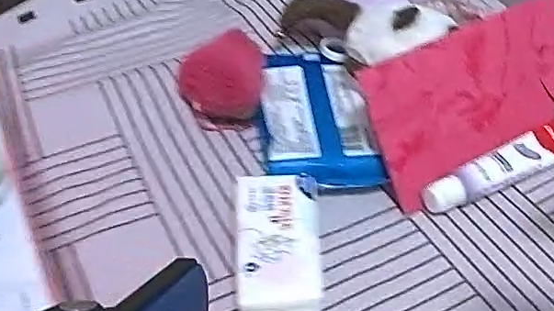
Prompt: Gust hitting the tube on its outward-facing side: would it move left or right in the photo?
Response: Left.

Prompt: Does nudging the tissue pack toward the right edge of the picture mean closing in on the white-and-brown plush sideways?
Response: Yes.

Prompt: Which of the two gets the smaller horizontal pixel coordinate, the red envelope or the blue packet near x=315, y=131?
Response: The blue packet.

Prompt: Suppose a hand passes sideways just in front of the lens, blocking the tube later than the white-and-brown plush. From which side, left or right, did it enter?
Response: Left.

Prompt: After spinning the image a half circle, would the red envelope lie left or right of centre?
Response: Left.

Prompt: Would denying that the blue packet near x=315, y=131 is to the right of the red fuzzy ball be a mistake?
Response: Yes.

